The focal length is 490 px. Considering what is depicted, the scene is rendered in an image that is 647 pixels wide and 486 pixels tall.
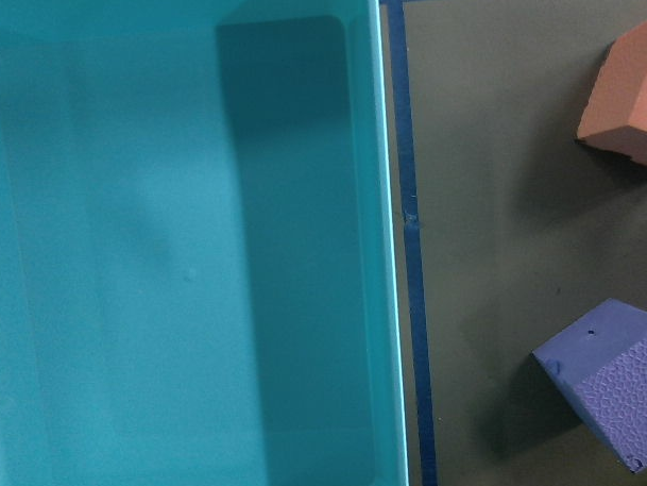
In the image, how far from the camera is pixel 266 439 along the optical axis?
12.94 inches

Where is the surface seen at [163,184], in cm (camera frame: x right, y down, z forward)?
(-10.2, -3.7, 31.4)

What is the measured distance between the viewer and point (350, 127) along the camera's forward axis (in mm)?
306

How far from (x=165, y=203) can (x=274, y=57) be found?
114mm

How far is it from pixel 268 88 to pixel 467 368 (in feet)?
0.714

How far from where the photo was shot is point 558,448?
321 mm

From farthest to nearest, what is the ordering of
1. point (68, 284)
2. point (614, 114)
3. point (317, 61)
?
point (68, 284)
point (317, 61)
point (614, 114)

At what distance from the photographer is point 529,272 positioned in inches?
12.23

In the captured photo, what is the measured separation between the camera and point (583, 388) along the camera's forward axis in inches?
10.24

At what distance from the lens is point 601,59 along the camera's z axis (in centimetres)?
29.6

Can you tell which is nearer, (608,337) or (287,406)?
(608,337)

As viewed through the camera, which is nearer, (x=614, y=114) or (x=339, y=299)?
(x=614, y=114)

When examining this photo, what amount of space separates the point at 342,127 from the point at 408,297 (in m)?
0.115

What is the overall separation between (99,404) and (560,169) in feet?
1.099

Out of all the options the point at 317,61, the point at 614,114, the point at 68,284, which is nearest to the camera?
the point at 614,114

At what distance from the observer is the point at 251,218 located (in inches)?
12.36

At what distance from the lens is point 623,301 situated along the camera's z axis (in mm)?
309

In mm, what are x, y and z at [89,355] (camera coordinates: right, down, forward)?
(-156, 75, 328)

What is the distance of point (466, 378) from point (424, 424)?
1.65 inches

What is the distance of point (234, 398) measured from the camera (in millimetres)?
327

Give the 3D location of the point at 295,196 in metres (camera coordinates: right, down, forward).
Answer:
(-0.017, -0.029, 0.311)

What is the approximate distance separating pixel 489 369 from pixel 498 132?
150 millimetres
